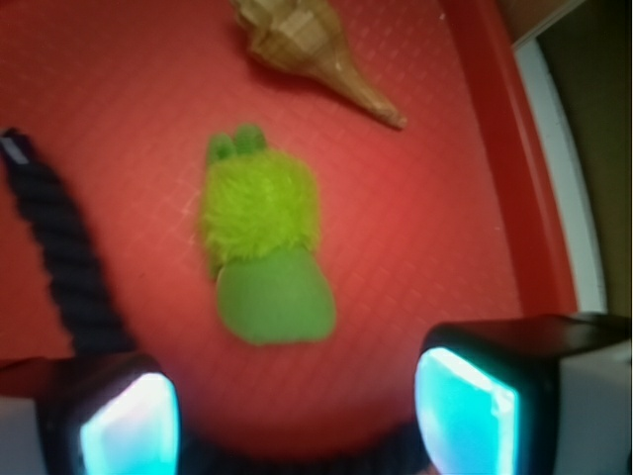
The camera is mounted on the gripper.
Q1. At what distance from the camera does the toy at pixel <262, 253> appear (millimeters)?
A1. 92 mm

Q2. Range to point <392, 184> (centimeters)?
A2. 13.6 cm

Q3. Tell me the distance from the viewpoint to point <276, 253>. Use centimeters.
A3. 9.4 cm

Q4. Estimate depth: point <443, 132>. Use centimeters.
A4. 14.3 cm

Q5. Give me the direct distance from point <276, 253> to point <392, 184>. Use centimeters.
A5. 6.8 cm

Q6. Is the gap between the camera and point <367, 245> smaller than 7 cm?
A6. nope

